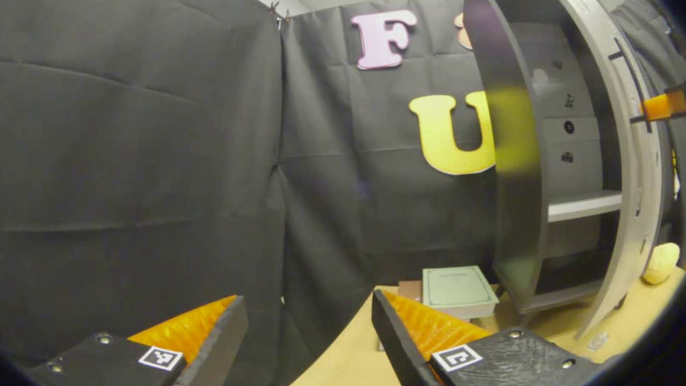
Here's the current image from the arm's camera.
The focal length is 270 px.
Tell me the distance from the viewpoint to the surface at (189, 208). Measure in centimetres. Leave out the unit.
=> 64.9
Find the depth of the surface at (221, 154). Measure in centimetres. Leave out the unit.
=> 77.3
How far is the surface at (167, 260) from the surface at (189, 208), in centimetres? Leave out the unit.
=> 17.6
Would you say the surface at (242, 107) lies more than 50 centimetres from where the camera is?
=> yes
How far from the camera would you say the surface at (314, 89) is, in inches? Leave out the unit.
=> 41.1
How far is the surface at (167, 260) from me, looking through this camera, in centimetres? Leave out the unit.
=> 56.4
